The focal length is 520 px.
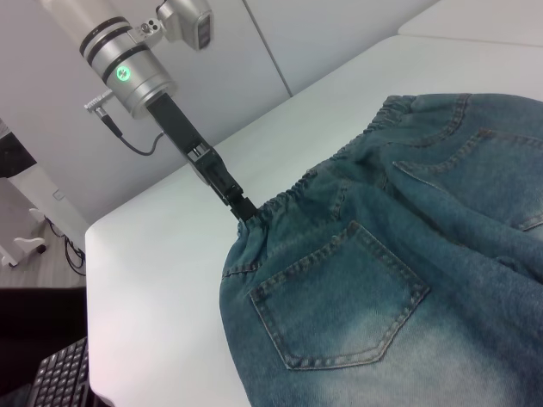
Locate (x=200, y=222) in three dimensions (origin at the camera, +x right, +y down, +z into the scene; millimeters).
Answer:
(-89, 24, 659)

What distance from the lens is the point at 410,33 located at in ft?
2.80

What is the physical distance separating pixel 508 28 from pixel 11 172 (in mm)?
1571

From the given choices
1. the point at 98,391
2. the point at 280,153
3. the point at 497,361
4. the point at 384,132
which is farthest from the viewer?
the point at 280,153

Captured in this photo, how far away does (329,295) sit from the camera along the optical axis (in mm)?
431

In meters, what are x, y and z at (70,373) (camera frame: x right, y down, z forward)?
(-0.205, 0.174, 0.540)

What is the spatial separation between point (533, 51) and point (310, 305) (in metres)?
0.41

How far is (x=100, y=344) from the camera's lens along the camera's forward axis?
54.1cm

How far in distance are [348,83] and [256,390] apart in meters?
0.55

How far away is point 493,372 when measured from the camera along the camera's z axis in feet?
1.01

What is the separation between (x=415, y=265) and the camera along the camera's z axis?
40.7 cm

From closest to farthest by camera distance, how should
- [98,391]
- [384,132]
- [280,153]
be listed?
[98,391] < [384,132] < [280,153]

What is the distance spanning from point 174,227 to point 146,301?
14.1cm

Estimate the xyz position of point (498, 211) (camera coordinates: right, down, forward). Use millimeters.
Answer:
(177, 6, 406)

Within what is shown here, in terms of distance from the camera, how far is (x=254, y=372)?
401 millimetres

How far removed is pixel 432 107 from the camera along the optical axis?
572 millimetres

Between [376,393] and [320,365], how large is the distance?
53 millimetres

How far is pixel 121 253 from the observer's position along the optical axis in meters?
0.70

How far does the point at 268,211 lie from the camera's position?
0.57 metres

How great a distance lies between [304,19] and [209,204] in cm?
34.5

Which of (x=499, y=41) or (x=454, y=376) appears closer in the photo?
(x=454, y=376)

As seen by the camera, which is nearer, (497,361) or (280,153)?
(497,361)

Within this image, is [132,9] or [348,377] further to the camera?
[132,9]
